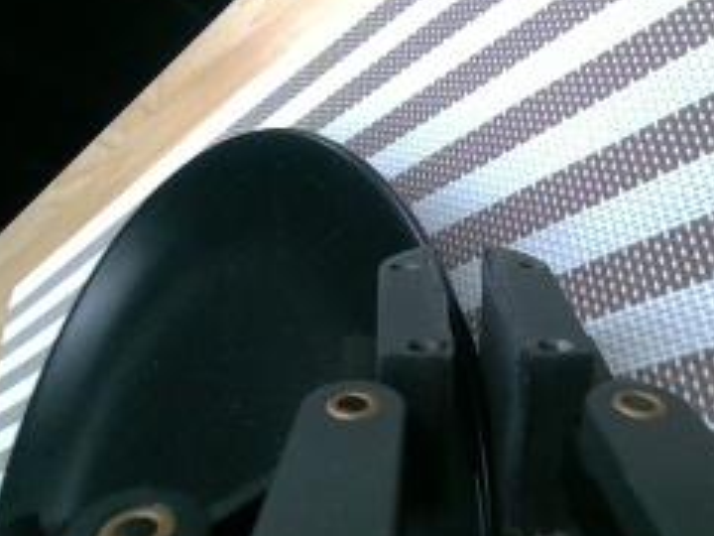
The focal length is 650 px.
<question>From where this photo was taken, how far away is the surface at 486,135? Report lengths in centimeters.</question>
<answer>15.4 cm</answer>
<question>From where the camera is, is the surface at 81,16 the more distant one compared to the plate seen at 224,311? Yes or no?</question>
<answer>yes</answer>
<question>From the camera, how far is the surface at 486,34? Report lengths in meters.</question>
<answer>0.165 m</answer>
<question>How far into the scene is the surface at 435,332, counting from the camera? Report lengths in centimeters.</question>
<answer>7.9 cm</answer>
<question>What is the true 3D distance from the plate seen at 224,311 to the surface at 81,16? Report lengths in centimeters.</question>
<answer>111.2 cm</answer>
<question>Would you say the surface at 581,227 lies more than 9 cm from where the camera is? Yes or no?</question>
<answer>yes</answer>
